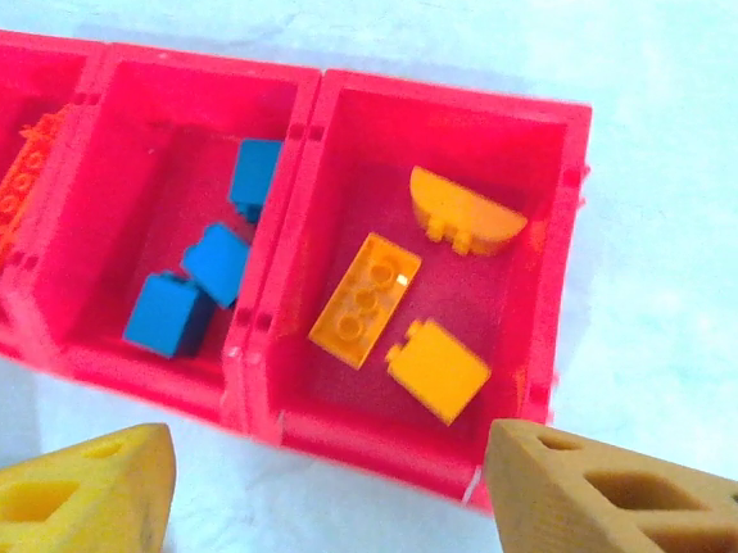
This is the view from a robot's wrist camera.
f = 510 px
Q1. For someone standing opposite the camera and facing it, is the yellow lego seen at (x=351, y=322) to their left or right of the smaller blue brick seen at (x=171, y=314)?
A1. Left

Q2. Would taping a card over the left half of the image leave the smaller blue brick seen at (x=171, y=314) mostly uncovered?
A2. No

